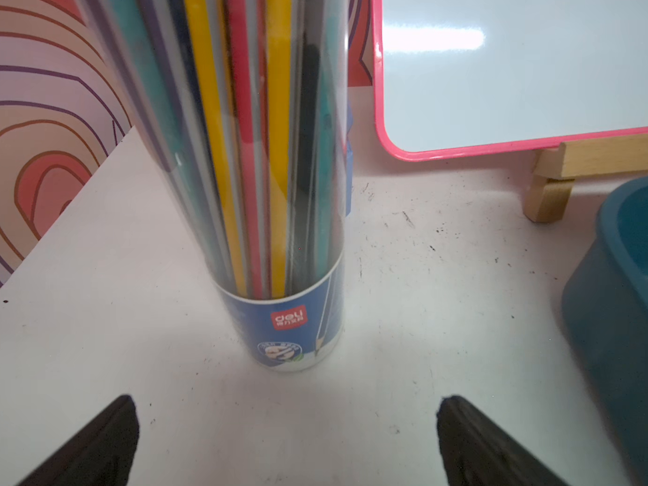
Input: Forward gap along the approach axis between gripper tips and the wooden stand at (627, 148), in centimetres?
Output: Roughly 11.3 cm ahead of the tips.
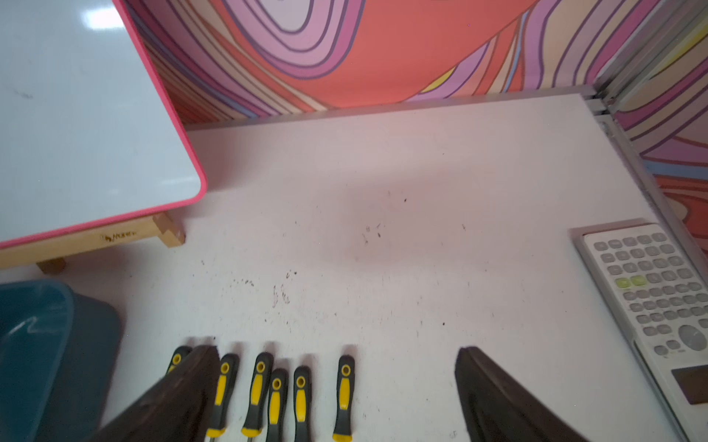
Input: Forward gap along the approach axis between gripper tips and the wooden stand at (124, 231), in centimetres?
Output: Roughly 16.5 cm ahead of the tips.
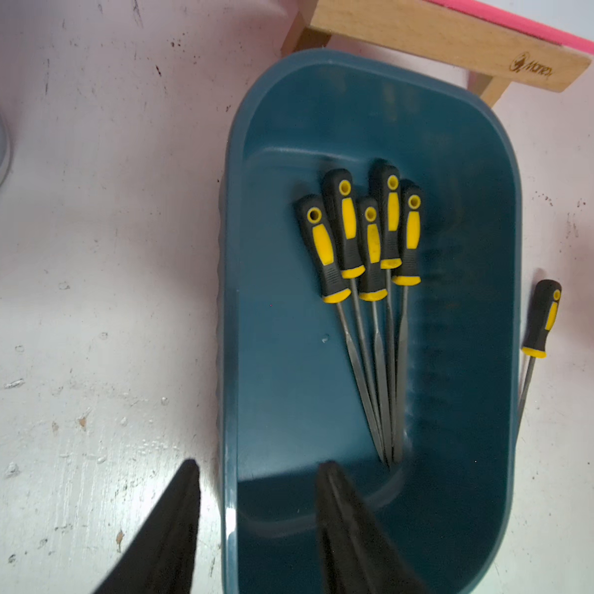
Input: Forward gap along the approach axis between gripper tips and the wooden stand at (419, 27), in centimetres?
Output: Roughly 13.9 cm ahead of the tips.
